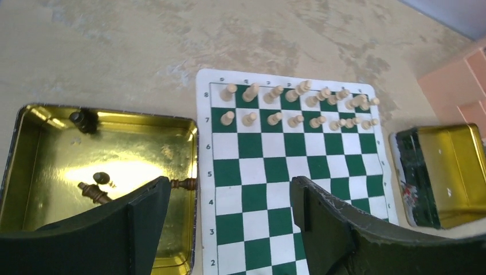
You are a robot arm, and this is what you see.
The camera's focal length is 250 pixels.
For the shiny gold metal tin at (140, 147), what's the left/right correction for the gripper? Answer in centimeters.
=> 12.3 cm left
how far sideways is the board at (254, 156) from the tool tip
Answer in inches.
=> 0.7 in right
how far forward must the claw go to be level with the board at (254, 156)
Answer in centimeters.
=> Approx. 14.0 cm
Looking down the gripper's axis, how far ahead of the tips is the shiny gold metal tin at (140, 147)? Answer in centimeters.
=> Approx. 11.7 cm
